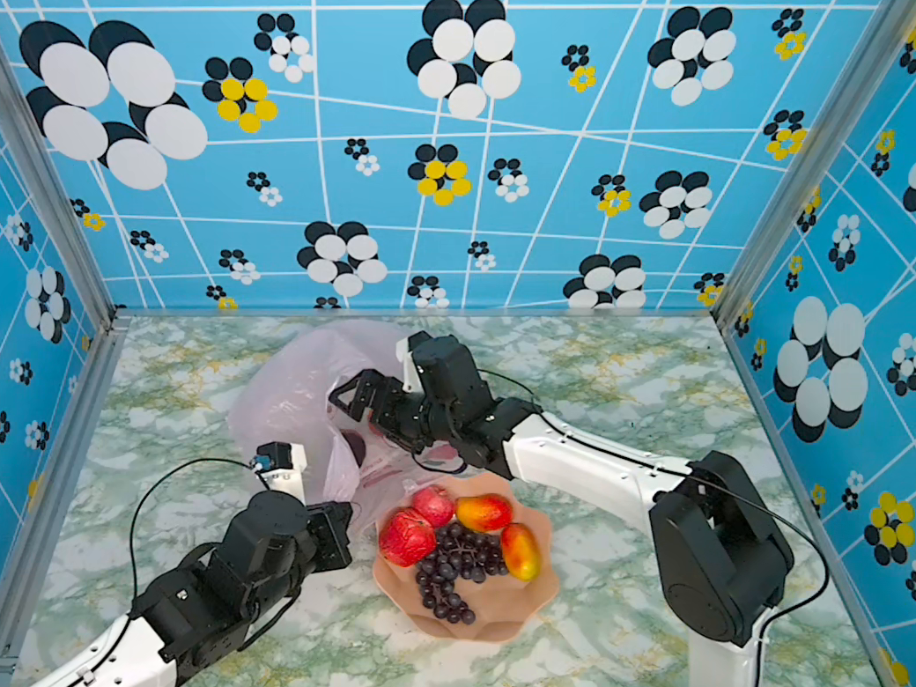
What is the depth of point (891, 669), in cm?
86.7
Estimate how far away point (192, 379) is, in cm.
113.6
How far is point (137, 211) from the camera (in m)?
1.10
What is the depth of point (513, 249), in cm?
117.4
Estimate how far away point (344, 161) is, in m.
1.03
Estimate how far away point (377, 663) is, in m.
0.84
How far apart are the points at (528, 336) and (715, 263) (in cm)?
36.2
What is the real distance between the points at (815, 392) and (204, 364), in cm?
100.9
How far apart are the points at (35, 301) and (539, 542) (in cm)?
86.6
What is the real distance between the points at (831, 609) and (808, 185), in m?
0.63
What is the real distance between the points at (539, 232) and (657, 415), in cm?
37.1
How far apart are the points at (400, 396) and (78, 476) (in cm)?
55.0
